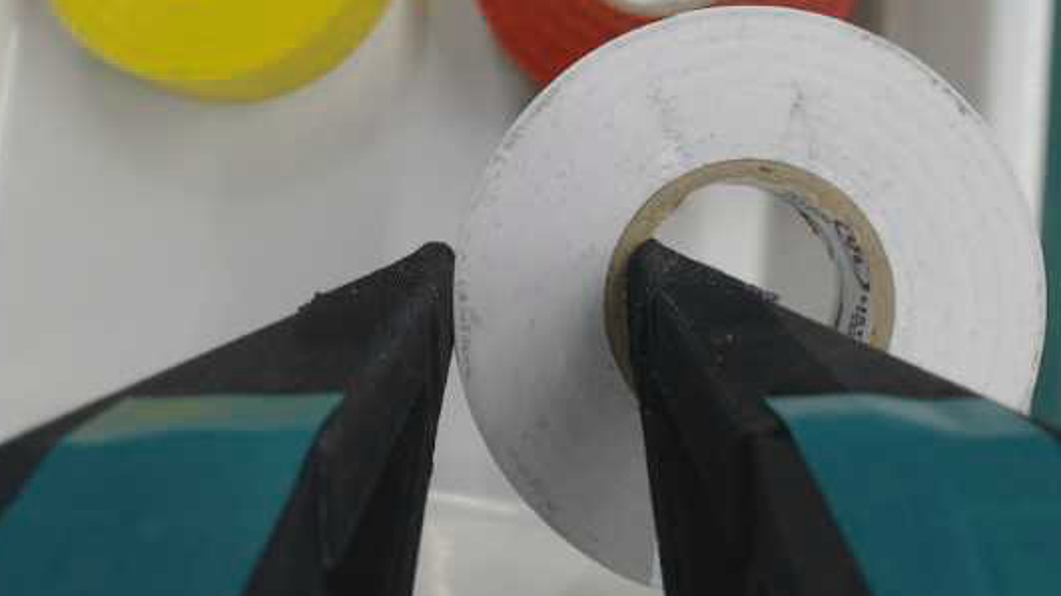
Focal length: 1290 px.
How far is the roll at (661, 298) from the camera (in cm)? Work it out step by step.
True size ~ 7.0 cm
Opposite edges: (466, 391), (996, 141)
Size in the image = sqrt((996 - 466)**2 + (391 - 141)**2) = 586 px
Distance from the camera = focal length * true size / size in the image = 1290 * 7.0 / 586 = 15.4 cm
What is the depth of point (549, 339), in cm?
15.6
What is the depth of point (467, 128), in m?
0.26
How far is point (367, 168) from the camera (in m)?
0.26
